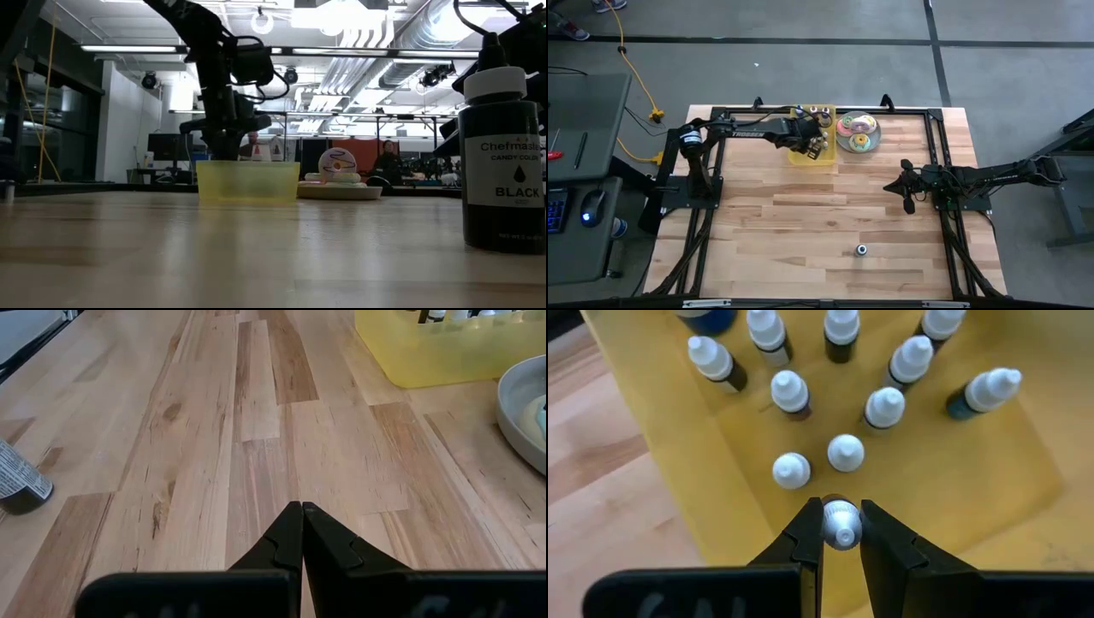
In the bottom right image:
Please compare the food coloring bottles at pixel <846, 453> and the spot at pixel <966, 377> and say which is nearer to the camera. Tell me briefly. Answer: Closer: the food coloring bottles at pixel <846, 453>
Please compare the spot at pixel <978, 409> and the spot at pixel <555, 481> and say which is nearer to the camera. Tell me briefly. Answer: Closer: the spot at pixel <978, 409>
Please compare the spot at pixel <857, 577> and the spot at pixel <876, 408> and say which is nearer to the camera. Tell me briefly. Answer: Closer: the spot at pixel <876, 408>
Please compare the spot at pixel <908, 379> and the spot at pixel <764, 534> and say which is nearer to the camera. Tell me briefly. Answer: Closer: the spot at pixel <908, 379>
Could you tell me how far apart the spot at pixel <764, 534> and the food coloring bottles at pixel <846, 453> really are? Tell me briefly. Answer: Around 0.075m.
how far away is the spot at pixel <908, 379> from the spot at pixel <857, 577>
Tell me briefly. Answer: Best guess: 0.114m.
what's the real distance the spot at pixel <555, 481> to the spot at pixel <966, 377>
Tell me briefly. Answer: About 0.262m.
